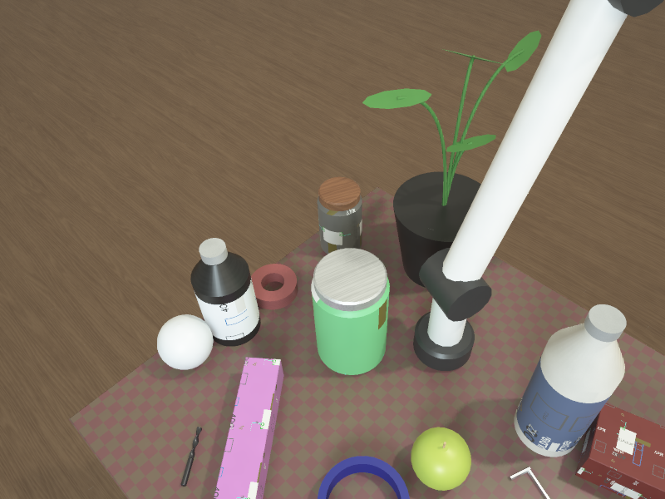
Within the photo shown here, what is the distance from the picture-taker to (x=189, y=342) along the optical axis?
0.648 meters

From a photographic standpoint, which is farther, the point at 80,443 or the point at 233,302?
the point at 80,443

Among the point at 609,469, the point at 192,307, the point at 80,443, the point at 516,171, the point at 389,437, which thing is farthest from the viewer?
the point at 192,307

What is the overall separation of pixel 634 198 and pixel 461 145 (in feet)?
5.231

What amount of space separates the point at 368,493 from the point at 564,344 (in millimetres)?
256

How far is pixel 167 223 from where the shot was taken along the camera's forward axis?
1946mm

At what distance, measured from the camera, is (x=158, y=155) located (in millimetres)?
2206

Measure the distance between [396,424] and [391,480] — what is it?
7.2 cm

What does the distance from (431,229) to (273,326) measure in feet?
0.787

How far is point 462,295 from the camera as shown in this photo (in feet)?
1.859

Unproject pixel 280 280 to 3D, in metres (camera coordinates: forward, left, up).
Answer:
(0.776, 0.073, -0.044)

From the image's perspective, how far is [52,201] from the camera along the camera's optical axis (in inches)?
80.51

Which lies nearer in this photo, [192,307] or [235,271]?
[235,271]

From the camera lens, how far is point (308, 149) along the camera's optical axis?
86.57 inches

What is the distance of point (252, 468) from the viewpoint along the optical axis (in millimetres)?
566

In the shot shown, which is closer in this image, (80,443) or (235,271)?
(235,271)

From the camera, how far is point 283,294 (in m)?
0.740

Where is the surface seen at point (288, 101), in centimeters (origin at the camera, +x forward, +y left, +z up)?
(243.0, 19.2, 64.8)

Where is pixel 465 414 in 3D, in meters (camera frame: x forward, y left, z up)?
(0.638, -0.153, -0.190)

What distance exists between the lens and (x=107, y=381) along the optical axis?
5.033 ft

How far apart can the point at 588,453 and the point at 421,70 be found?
2.260m

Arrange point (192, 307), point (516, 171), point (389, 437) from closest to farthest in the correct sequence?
point (516, 171), point (389, 437), point (192, 307)

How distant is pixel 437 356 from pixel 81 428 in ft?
1.390
